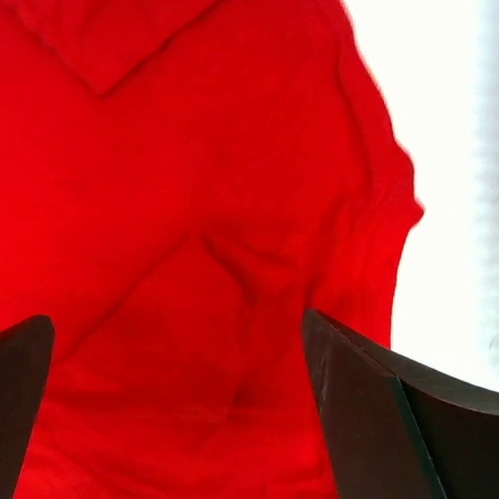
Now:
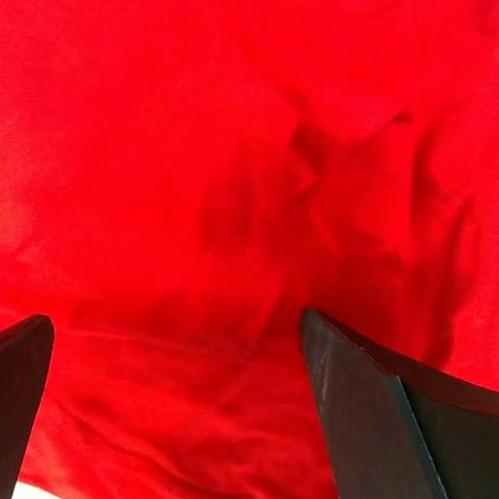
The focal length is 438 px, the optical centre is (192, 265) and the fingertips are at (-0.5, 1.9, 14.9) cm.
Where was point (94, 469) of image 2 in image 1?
out of view
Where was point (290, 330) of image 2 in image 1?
[248, 400]
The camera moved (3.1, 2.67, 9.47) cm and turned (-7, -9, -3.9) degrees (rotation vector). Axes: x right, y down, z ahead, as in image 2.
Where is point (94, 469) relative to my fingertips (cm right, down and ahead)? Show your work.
Same point in image 1: out of view, so can't triangulate
Depth by eye: about 19.6 cm
Right of the camera = (x - centre x) * depth / focal length = (94 - 192) * 19.6 / 438 = -4.4 cm
Down from the camera = (y - centre y) * depth / focal length = (469 - 265) * 19.6 / 438 = 9.1 cm
Offset = (right, down, depth) - fingertips = (-4.4, 9.1, 19.6) - (-0.5, 1.9, 14.9) = (-3.9, 7.2, 4.7) cm
If I closed now, would that point be between the fingertips? no
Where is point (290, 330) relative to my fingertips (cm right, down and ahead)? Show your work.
Same point in image 1: (248, 400)
Lens distortion: small
With the camera's turn undone = (248, 400) rotated by (7, 9, 3.9) degrees = (309, 352)
Disparity in y = 352 - 330 = 22 px
Pixels from centre = 352 - 265 = 87 px
Depth = (focal length * move down - pixels from centre * move ahead) / disparity = (438 * 2.67 - 87 * 9.47) / 22 = (1169.46 - 823.89) / 22 = 345.57 / 22 = 15.7 cm
Right of the camera = (x - centre x) * depth / focal length = (290 - 192) * 15.7 / 438 = 3.5 cm
Down from the camera = (y - centre y) * depth / focal length = (330 - 265) * 15.7 / 438 = 2.3 cm
Offset = (right, down, depth) - fingertips = (3.5, 2.3, 15.7) - (-0.5, 1.9, 14.9) = (4.0, 0.4, 0.8) cm
If I closed now, would that point be between the fingertips? maybe
